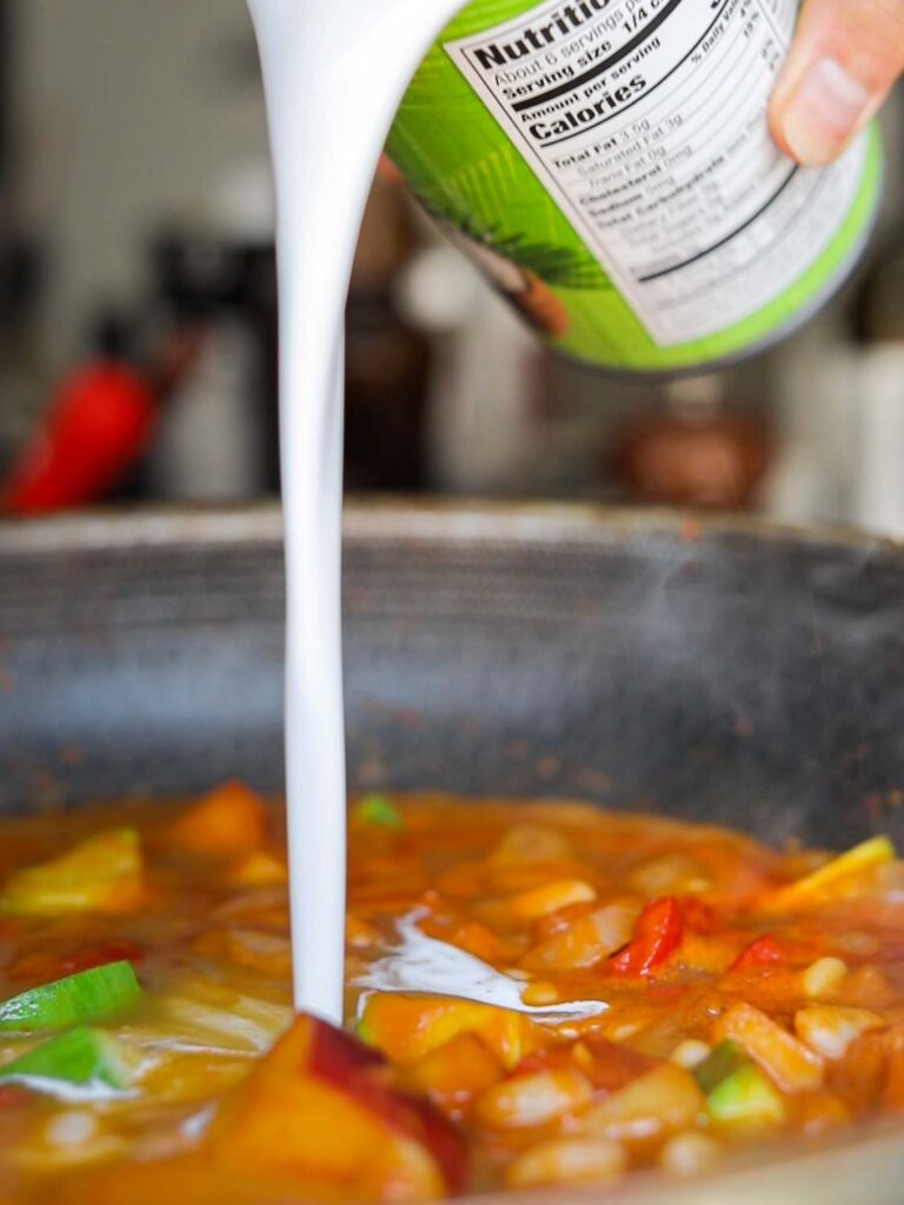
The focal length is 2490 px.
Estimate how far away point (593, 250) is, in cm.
48.4
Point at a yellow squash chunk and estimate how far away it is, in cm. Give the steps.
Location: (443, 1024)
Edge pixels: (360, 1019), (542, 1034)
Span in pixels = √((542 − 360)² + (1034 − 1019)²) = 183 px
Physical span ≈ 3.2 cm
Depth = focal length × physical span ÷ span in pixels = 2490 × 3.2 ÷ 183 = 43.5 cm
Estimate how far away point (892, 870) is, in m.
0.54
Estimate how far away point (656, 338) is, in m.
0.51
